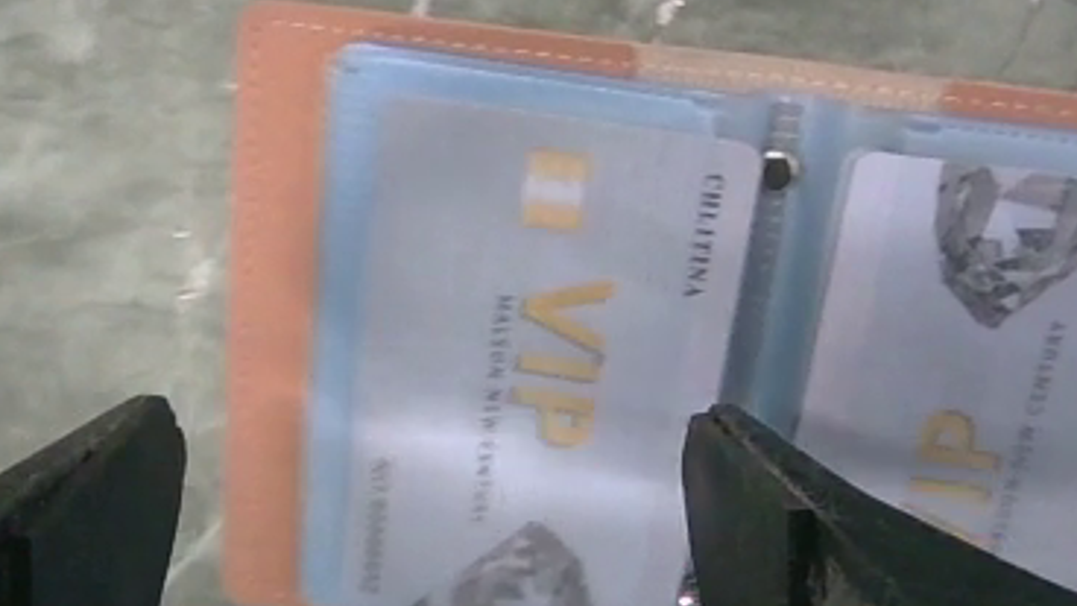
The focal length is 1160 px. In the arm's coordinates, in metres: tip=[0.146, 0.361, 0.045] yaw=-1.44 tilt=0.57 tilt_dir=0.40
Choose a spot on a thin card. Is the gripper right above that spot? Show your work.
Thin card: pixel (1028, 358)
Spot straight below the gripper: (480, 353)
Error right in the picture ≈ 0.078 m
Error up in the picture ≈ 0.003 m
Picture right, in the arm's axes = (cos(yaw), sin(yaw)) = (cos(-1.44), sin(-1.44)) = (0.130, -0.991)
Picture up, in the arm's axes = (-sin(yaw), cos(yaw)) = (0.991, 0.130)
Move = error right * picture right + error up * picture up = 0.078 * (0.130, -0.991) + 0.003 * (0.991, 0.130) = (0.013, -0.077) m
New position = tip + move = (0.146, 0.361) + (0.013, -0.077) = (0.159, 0.284) m
Length of the move = sqrt(0.013^2 + (-0.077)^2) = 0.078 m
Lined up (within 0.02 m)? 0.078 >= 0.02, so no
